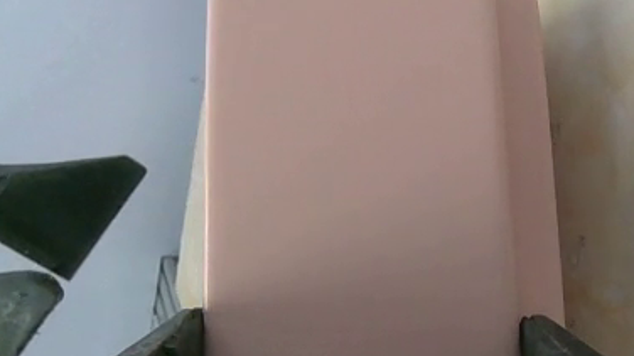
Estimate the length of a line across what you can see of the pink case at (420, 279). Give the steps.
True size ≈ 8.1 cm
Edge pixels: (206, 279), (558, 279)
Size in the image = 558 − 206 = 352 px
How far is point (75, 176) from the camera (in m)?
0.29
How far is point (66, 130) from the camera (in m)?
0.64
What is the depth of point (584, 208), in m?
0.19
